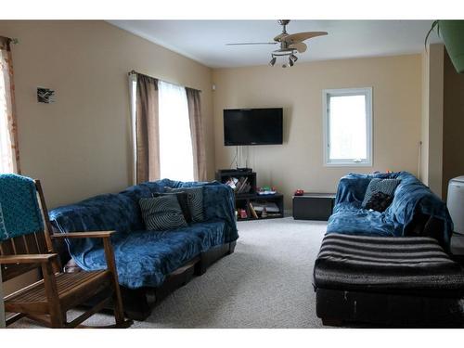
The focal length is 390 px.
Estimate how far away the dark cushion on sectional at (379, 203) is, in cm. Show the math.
Opposite edges: (369, 199), (388, 206)
Physical size ≈ 22.9 cm
Apparent size = sqrt((388 - 369)^2 + (206 - 199)^2) = 20 px
Depth = focal length * physical size / apparent size = 390 * 22.9 / 20 = 446.6 cm
